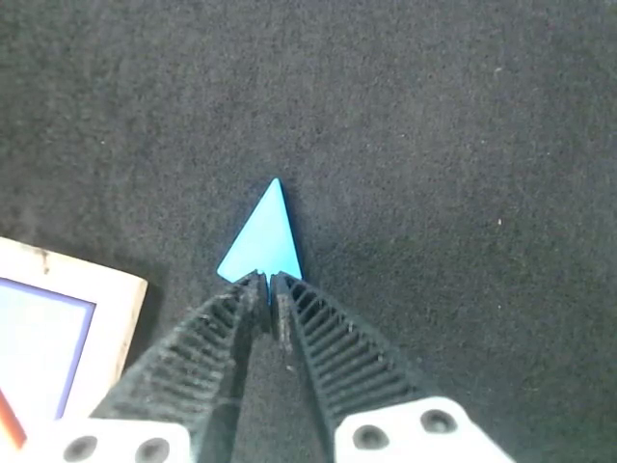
Q: Checking: how far is the tray located at <92, 300> from my camera right now in centimeters?
A: 14.0 cm
Q: Distance from camera: which is greater, the light blue triangle located at <262, 240> or the point at <181, 445>?
A: the light blue triangle located at <262, 240>
Q: So which is further, the point at <469, 383> or the point at <279, 278>?
A: the point at <469, 383>
Q: Distance from the tray located at <92, 300> to the point at <469, 383> in centimeters?
A: 12.8 cm
